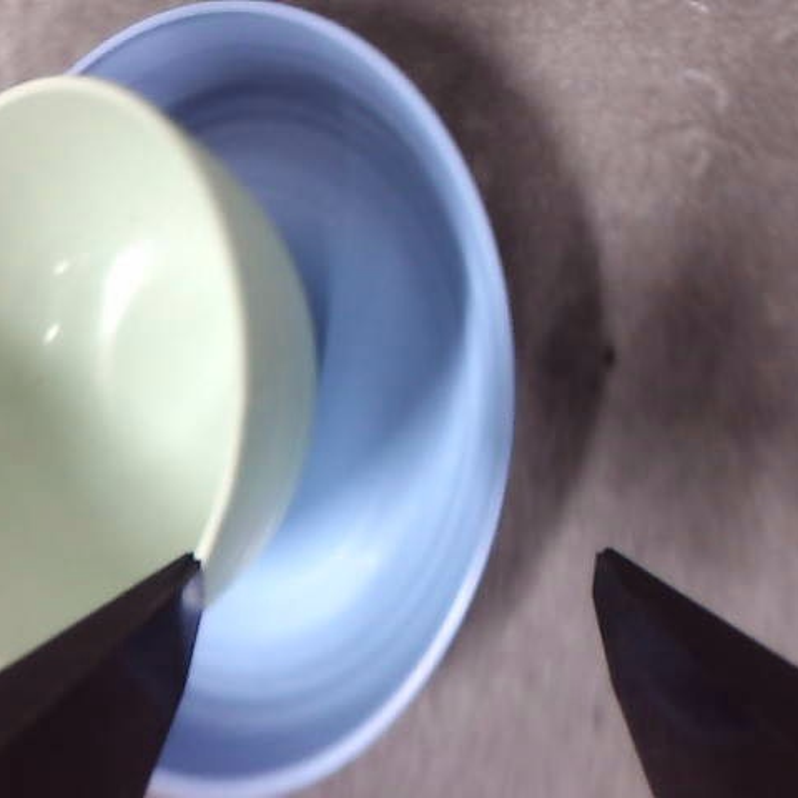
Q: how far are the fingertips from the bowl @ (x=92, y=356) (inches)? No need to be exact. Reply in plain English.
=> From the end effector fingertips to the bowl @ (x=92, y=356) it is 6 inches.
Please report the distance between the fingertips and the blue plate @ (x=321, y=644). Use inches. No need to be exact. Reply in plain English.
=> Measured at the fingertips, my distance to the blue plate is 3 inches.
